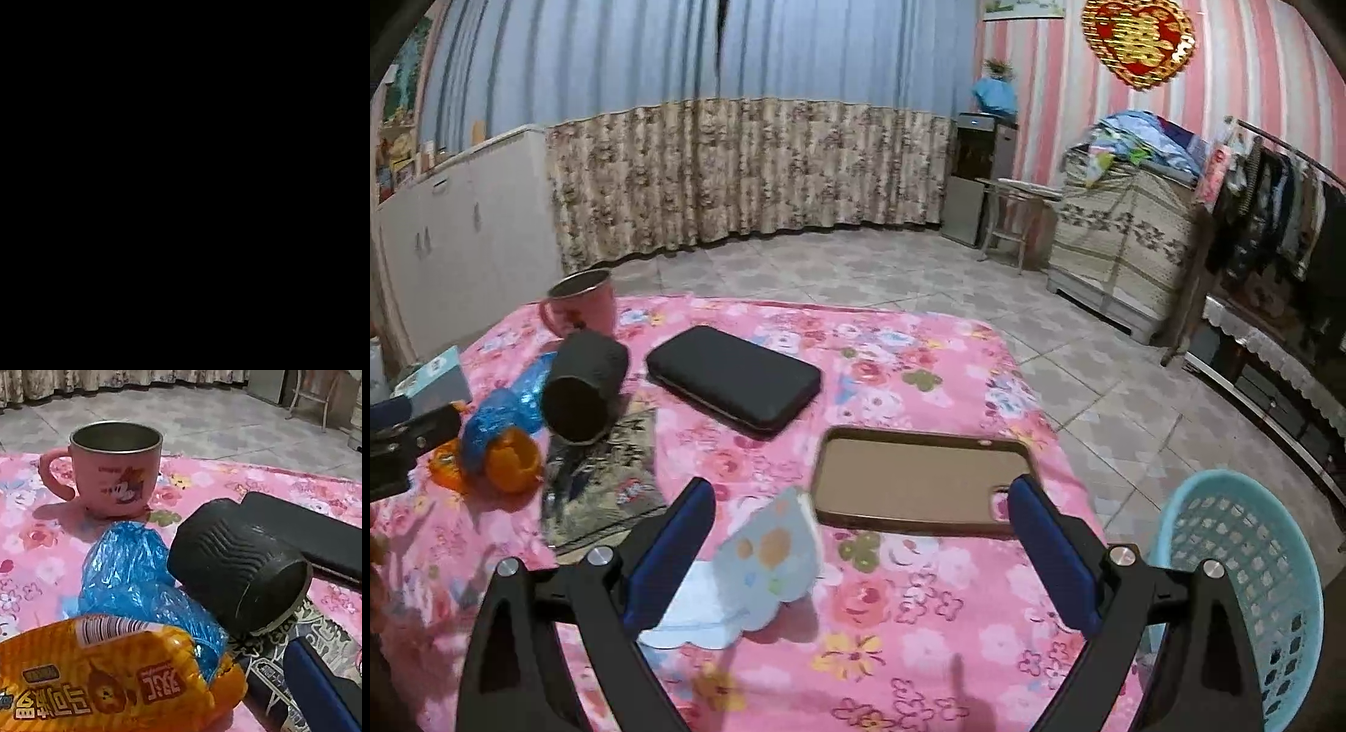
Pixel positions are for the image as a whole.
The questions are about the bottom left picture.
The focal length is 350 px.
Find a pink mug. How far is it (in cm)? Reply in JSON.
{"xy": [115, 474], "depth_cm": 27.1}
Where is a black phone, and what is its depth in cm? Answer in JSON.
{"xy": [314, 537], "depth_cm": 28.5}
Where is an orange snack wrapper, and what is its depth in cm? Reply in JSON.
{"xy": [105, 688], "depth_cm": 13.9}
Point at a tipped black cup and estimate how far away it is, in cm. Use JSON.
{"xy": [237, 571], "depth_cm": 18.7}
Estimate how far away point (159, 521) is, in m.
0.311
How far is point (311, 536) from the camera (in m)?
0.286
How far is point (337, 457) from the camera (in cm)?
177.3
